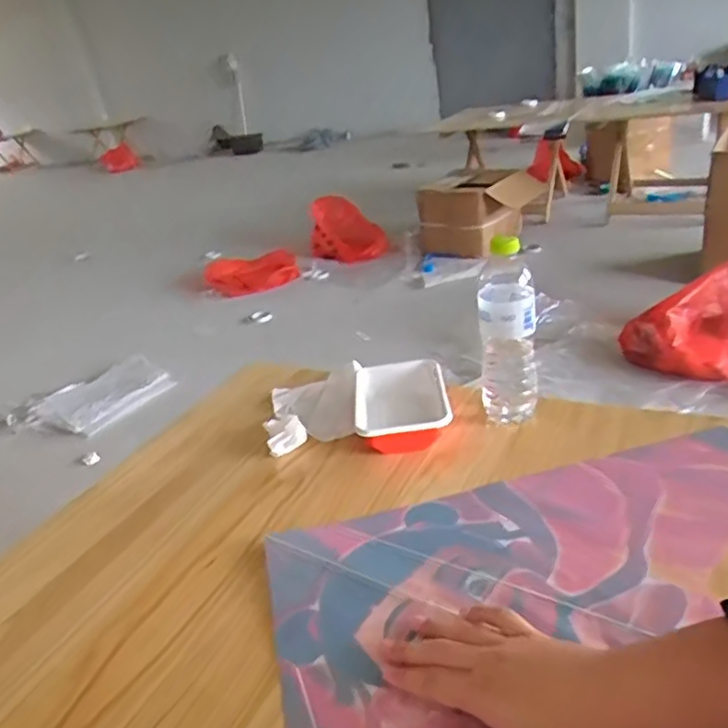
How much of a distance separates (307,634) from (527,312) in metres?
0.447

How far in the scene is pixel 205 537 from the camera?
738 mm

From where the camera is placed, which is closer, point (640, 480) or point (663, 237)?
point (640, 480)

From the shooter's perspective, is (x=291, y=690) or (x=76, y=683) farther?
(x=76, y=683)

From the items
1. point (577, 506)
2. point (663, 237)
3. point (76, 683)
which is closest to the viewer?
point (76, 683)

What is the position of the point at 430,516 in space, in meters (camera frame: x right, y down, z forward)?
(0.074, 0.168, 0.711)

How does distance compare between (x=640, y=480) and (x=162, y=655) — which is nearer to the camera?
(x=162, y=655)

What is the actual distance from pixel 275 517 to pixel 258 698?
9.15 inches

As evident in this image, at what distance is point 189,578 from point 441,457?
326 millimetres

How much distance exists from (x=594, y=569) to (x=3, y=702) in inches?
21.52

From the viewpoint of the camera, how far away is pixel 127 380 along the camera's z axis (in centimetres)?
260.6

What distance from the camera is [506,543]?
0.658 m

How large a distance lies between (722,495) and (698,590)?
147 mm

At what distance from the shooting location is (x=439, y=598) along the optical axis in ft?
1.925

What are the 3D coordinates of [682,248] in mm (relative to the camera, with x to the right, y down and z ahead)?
(1238, -450, 2512)

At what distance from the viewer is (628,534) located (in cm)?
65.2

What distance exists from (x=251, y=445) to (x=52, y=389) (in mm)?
1977

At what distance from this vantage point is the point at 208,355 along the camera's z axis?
2.702 meters

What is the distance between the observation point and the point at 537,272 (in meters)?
2.756

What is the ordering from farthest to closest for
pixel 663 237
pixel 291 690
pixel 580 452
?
pixel 663 237
pixel 580 452
pixel 291 690

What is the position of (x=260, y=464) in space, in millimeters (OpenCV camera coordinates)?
(-135, 132, 843)

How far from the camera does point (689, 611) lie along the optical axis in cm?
55.2

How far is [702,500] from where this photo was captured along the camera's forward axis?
676 millimetres
